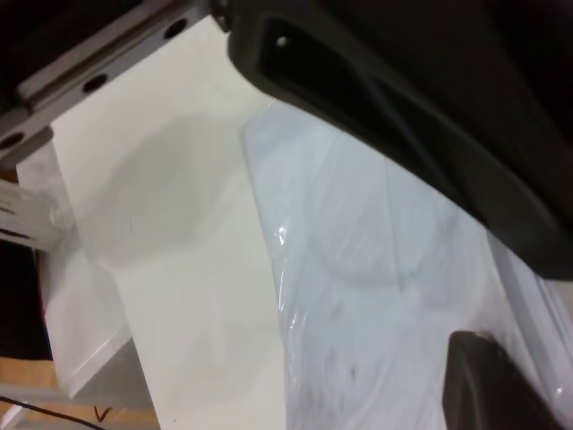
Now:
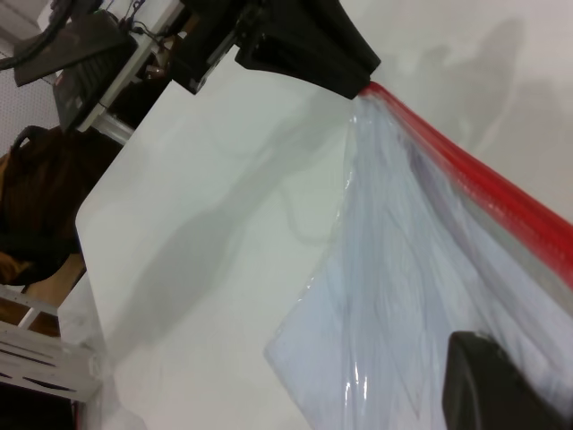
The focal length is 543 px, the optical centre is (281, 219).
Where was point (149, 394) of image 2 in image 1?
[118, 248]
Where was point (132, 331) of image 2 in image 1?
[97, 179]
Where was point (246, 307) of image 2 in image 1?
[230, 161]
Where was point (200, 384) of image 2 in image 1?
[175, 241]
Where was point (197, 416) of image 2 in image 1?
[171, 273]
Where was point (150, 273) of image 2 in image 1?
[118, 117]
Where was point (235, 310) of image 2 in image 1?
[216, 163]
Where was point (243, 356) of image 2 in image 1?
[224, 215]
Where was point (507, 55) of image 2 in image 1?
out of view
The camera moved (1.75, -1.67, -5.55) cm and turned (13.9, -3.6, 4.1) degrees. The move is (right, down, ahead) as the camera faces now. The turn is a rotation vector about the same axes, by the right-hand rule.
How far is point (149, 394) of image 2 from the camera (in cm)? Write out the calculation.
Match in image 1: (118, 248)
Lens distortion: small
Corrected for the turn = (118, 248) rotated by (-13.9, 3.6, -4.1) degrees = (155, 394)
Shift in x = 155 - 149 = 6 px, too small to triangulate
Estimated depth: about 50.1 cm
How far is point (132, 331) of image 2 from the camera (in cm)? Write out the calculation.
Match in image 1: (97, 179)
Lens distortion: small
Corrected for the turn = (97, 179) rotated by (-13.9, 3.6, -4.1) degrees = (134, 323)
Shift in y = 323 - 331 = -8 px, too small to triangulate
Estimated depth: about 56.7 cm
